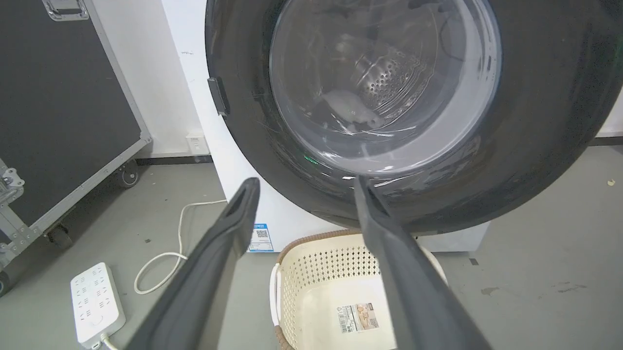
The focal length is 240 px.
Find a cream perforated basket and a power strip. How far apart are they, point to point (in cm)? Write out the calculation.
Cream perforated basket: pixel (325, 276), depth ≈ 57.8 cm
Power strip: pixel (98, 311), depth ≈ 54.5 cm
Gap in the image plane ≈ 56.2 cm
Depth gap = 57.8 - 54.5 = 3.3 cm
Straight-line distance = sqrt(gap in the image plane^2 + depth gap^2) = sqrt(56.2^2 + 3.3^2) = 56.3 cm
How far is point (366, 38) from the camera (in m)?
0.383
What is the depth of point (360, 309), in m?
0.535
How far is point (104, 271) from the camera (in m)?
0.642
